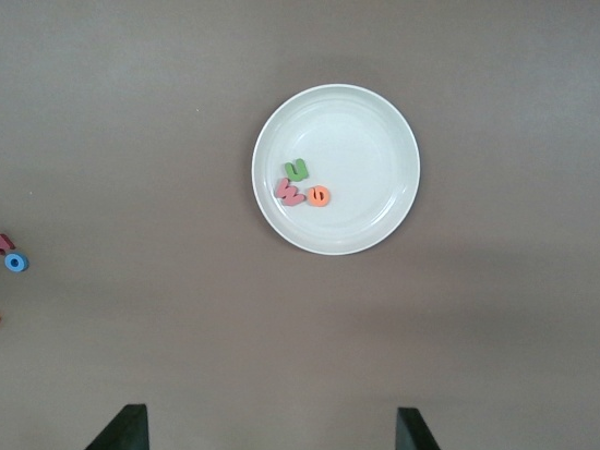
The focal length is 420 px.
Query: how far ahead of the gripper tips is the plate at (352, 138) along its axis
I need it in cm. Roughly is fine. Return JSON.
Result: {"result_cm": 36}
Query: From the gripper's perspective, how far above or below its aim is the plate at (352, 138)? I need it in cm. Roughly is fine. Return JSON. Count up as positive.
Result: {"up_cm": 17}
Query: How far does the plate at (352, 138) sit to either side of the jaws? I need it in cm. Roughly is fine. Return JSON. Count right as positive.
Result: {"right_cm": 7}
